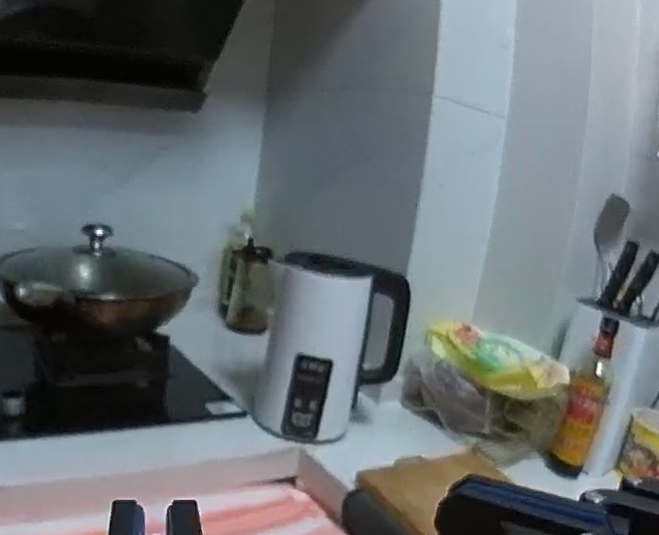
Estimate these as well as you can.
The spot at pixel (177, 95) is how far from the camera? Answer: Approximately 113.5 cm.
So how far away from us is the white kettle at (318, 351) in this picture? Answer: Somewhere near 81.2 cm.
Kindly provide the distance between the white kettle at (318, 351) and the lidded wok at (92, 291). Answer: My estimate is 31.7 cm.
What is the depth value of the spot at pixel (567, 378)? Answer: Depth: 91.5 cm.
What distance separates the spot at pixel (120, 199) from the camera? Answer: Looks like 118.5 cm.
